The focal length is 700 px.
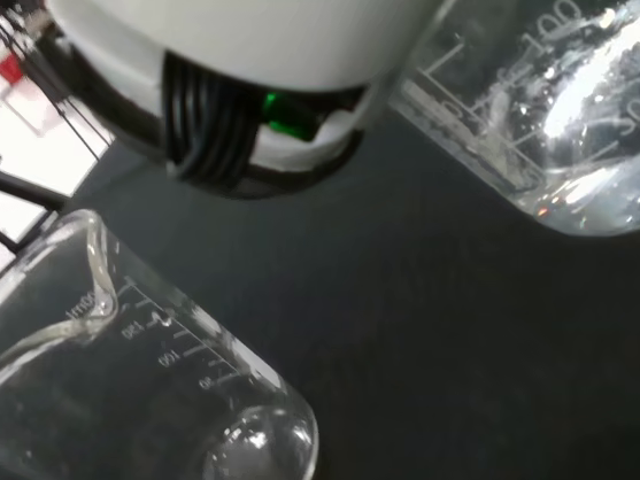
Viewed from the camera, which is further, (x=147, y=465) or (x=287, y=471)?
(x=287, y=471)

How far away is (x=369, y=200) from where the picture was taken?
11.92 inches

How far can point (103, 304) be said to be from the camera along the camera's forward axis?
166 mm

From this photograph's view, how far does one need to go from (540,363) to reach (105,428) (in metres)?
0.113

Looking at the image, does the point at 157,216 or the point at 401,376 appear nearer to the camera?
the point at 401,376

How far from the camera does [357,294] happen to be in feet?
0.855

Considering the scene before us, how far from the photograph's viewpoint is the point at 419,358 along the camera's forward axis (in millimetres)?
217

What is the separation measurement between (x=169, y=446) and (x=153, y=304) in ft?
0.129

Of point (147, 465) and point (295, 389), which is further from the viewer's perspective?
point (295, 389)

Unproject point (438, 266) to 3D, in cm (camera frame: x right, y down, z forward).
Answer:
(4.1, 0.9, 24.1)

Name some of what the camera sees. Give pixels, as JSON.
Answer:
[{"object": "held beaker", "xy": [573, 105]}]

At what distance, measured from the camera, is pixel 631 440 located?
0.514ft

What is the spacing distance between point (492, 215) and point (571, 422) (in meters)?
0.089

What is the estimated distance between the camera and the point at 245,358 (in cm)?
21.1

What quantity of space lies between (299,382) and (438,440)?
0.226 feet

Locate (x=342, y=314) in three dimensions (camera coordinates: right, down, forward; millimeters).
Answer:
(8, 27, 259)

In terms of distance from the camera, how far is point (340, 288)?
27.1 cm

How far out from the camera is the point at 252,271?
1.074ft
